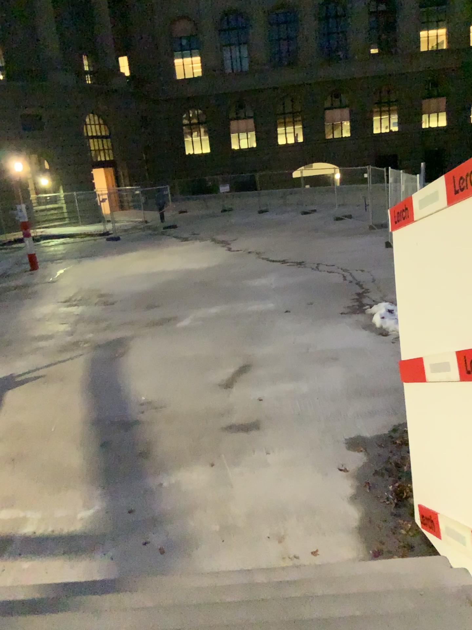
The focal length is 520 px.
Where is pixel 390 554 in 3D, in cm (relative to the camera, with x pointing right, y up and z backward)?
(94, -148, -317)

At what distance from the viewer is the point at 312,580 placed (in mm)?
2738

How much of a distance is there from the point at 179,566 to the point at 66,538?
1020 millimetres

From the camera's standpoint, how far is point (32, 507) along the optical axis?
4.12 metres

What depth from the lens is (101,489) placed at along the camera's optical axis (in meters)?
4.32

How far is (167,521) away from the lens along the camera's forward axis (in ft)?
12.8

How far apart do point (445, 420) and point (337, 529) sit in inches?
47.6

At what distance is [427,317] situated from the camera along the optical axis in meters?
2.87

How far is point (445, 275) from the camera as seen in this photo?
9.00ft

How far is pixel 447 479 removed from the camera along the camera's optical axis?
9.53 ft

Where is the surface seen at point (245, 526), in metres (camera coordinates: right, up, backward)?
(0.08, -1.56, -3.75)

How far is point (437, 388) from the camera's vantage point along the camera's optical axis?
289cm

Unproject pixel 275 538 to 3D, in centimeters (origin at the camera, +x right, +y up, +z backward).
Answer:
(27, -156, -354)

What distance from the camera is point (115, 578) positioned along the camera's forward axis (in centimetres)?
303
